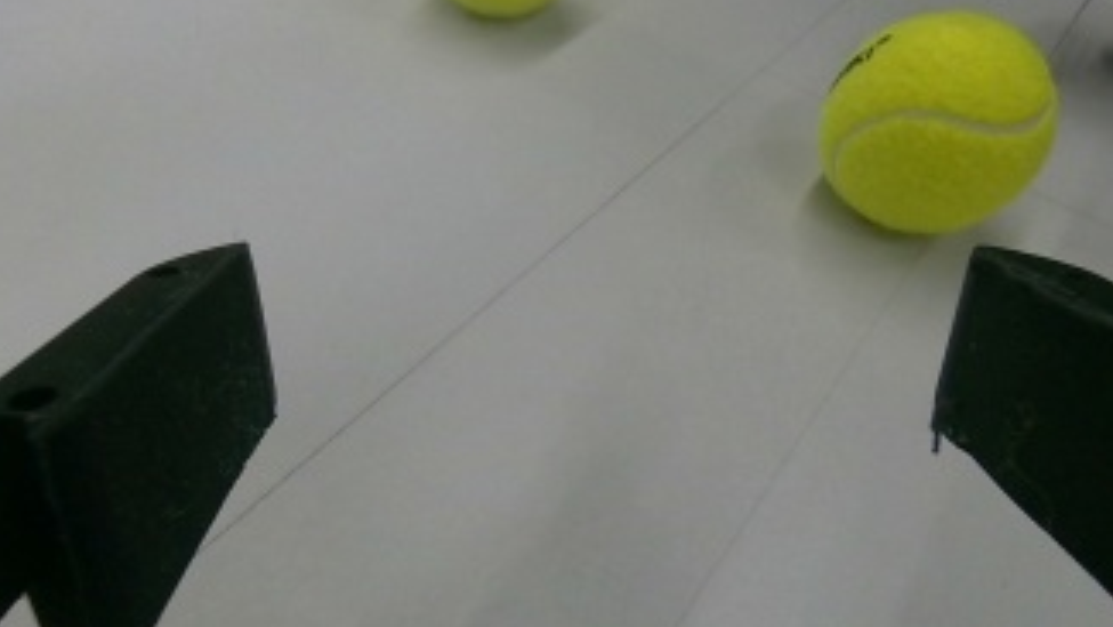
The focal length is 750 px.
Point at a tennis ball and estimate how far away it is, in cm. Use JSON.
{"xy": [940, 114], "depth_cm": 20.5}
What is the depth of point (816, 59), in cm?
32.2
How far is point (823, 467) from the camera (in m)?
0.188
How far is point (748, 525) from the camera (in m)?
0.176
